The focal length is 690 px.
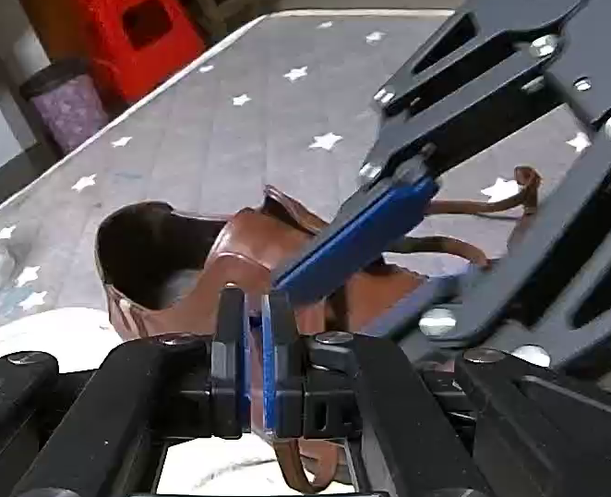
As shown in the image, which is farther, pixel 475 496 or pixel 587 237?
pixel 587 237

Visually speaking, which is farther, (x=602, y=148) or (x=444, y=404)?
(x=602, y=148)

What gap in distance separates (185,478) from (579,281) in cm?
24.2

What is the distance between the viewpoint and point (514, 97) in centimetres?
18.0

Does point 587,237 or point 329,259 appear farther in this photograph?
point 329,259

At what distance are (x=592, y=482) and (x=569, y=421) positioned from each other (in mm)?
15

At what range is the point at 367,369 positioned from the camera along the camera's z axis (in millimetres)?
103

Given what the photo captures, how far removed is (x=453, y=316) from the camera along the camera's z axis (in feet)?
0.527

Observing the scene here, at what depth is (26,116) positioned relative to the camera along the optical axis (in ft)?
7.200

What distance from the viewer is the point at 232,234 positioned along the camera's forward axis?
31.2 cm

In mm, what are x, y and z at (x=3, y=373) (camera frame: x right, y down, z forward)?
(-42, 19, 91)

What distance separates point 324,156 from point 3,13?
213.0cm

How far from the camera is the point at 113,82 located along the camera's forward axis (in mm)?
2385

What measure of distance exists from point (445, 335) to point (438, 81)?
78 mm

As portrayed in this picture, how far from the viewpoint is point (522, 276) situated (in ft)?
0.495

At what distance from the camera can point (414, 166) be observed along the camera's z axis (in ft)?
0.612

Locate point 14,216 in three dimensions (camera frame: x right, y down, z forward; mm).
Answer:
(-279, -25, 624)

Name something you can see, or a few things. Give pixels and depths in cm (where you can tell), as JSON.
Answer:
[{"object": "brown lace", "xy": [297, 462]}, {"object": "brown leather shoe", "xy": [246, 263], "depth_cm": 30.0}]
